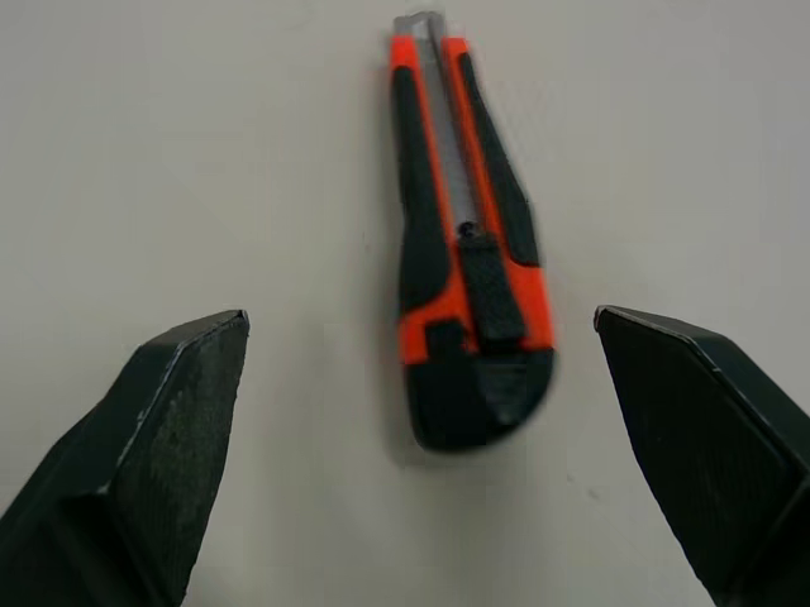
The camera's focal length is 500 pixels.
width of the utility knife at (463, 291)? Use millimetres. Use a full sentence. The utility knife at (463, 291) measures 37 millimeters across.
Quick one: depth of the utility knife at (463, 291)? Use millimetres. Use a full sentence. Along the camera's viewing axis, the utility knife at (463, 291) is 126 millimeters out.
